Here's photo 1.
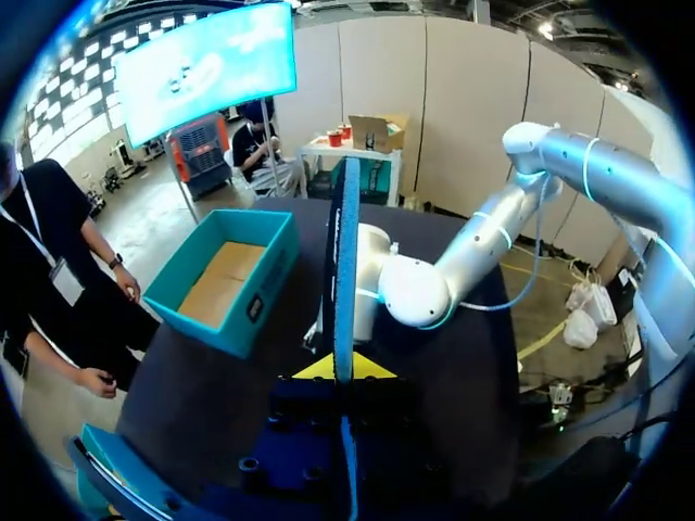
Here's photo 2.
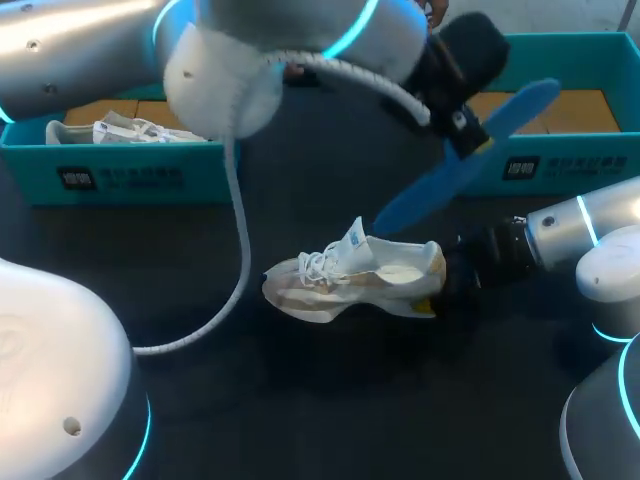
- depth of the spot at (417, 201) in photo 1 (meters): 2.12
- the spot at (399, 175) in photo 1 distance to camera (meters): 1.54
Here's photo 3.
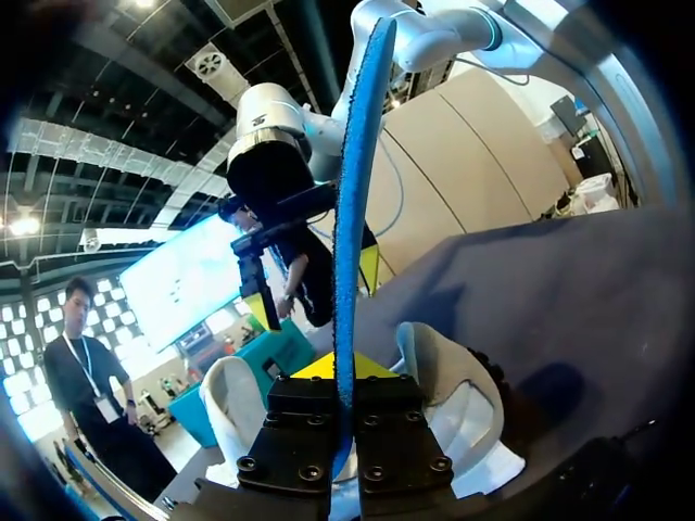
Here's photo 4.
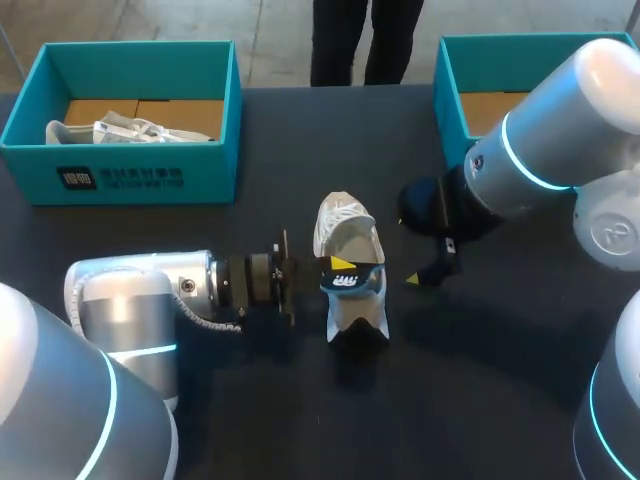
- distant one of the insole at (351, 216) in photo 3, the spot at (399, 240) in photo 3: spot at (399, 240) in photo 3
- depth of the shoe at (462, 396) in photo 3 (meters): 0.08
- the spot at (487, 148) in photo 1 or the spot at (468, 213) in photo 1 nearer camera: spot at (487, 148) in photo 1
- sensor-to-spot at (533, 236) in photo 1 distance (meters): 1.75
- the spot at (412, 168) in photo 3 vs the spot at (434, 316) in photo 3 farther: spot at (412, 168) in photo 3
